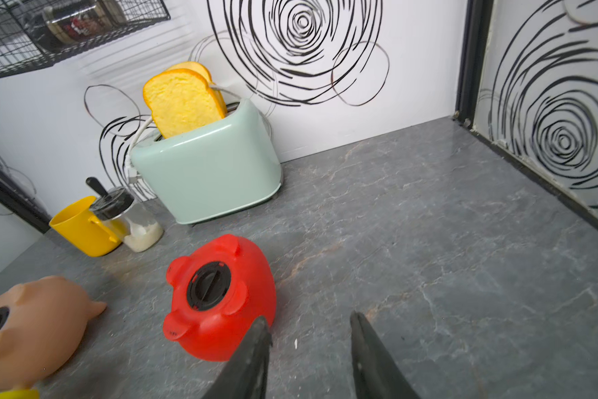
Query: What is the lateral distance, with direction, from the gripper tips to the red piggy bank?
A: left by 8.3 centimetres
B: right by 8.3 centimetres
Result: A
